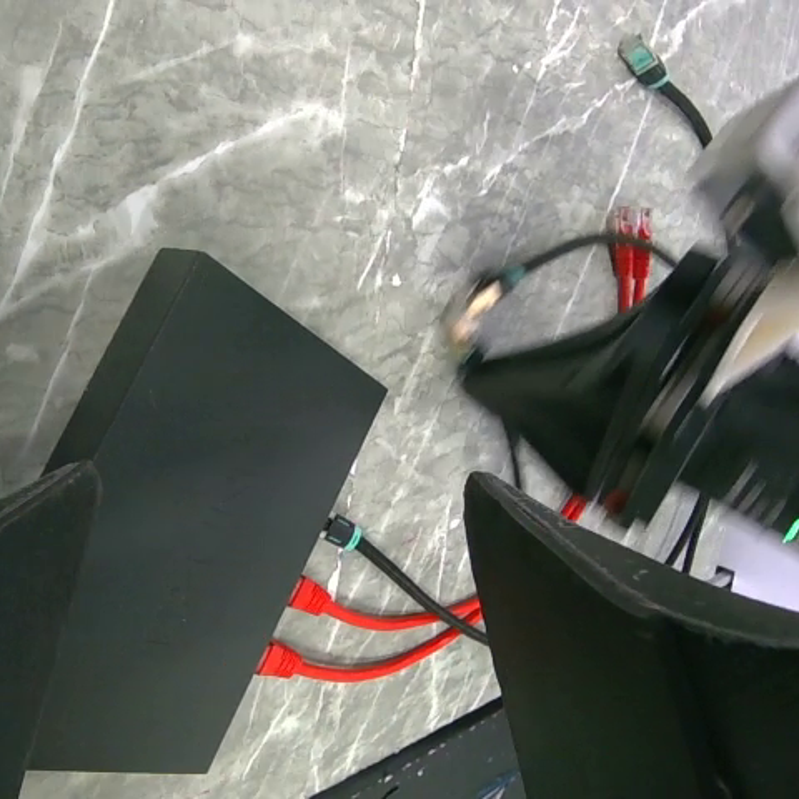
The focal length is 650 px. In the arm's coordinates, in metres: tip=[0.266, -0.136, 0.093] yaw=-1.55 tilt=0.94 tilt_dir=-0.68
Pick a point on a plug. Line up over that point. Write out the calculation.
Plug: pixel (641, 59)
Spot straight below the gripper: (155, 430)
Offset right in the image ≈ 0.325 m
Offset up in the image ≈ 0.166 m
Image right, in the arm's axes = (cos(yaw), sin(yaw)) = (cos(-1.55), sin(-1.55)) = (0.021, -1.000)
Image up, in the arm's axes = (-sin(yaw), cos(yaw)) = (1.000, 0.021)
Move = offset right × image right + offset up × image up = 0.325 × (0.021, -1.000) + 0.166 × (1.000, 0.021) = (0.173, -0.322) m
Goal = tip + move = (0.266, -0.136) + (0.173, -0.322) = (0.439, -0.458) m
Length of the move = √(0.173² + (-0.322)²) = 0.366 m
Lined up already (within 0.02 m)? 0.366 ≥ 0.02, so no
